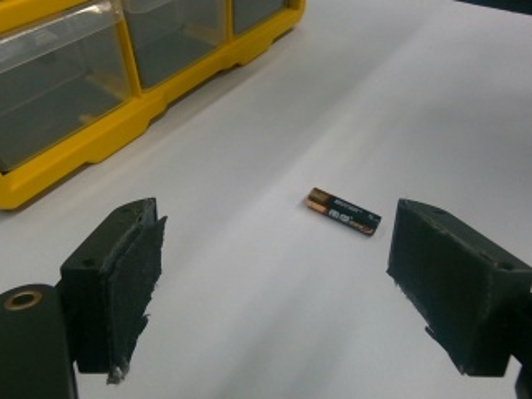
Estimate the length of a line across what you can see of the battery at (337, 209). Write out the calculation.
Real span ~ 4.9 cm
Opposite edges: (307, 196), (376, 226)
Apparent span = sqrt((376 - 307)**2 + (226 - 196)**2) = 75 px
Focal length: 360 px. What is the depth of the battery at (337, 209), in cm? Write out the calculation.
Distance from the camera = focal length * real span / apparent span = 360 * 4.9 / 75 = 23.5 cm
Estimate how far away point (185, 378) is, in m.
0.183
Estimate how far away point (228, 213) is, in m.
0.253
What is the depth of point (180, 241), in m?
0.237
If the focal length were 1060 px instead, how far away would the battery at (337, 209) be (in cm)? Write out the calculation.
Distance from the camera = focal length * real span / apparent span = 1060 * 4.9 / 75 = 69.3 cm
